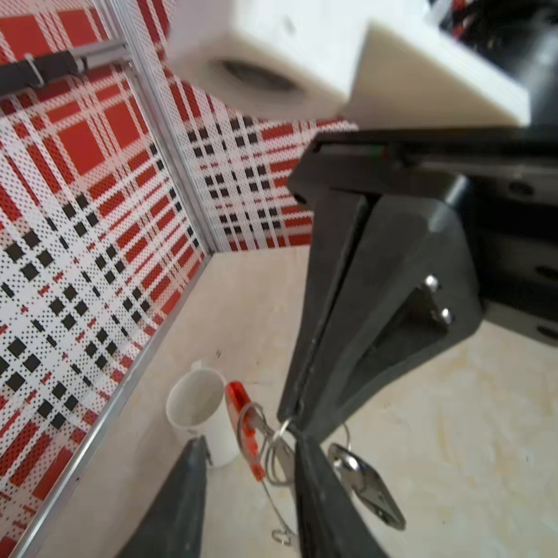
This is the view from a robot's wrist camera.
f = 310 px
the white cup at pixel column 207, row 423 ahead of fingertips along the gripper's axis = 0.19 m
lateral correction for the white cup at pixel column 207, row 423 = left
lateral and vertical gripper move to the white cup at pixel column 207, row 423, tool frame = 0.05 m left, 0.22 m down
